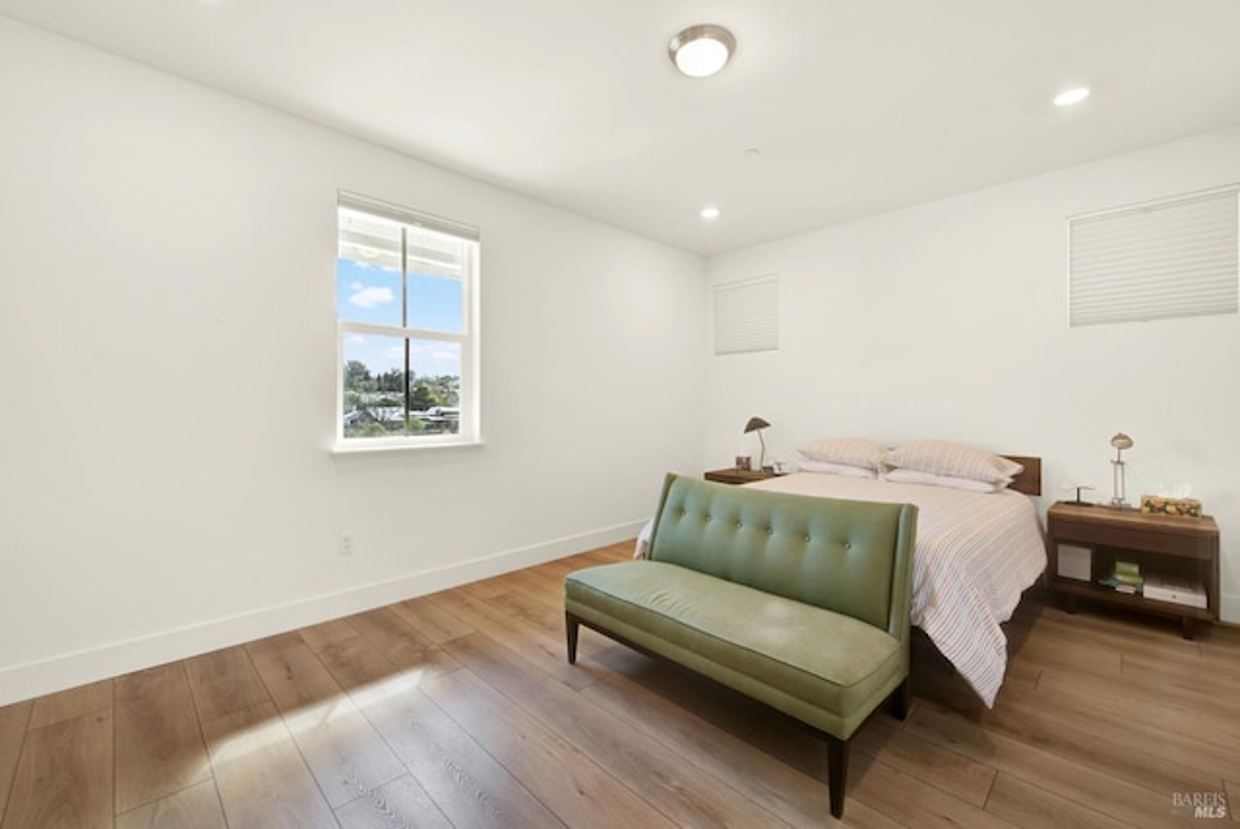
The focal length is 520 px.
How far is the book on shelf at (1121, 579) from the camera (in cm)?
281.4
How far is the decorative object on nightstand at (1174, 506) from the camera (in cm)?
281.0
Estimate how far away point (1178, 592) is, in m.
2.67
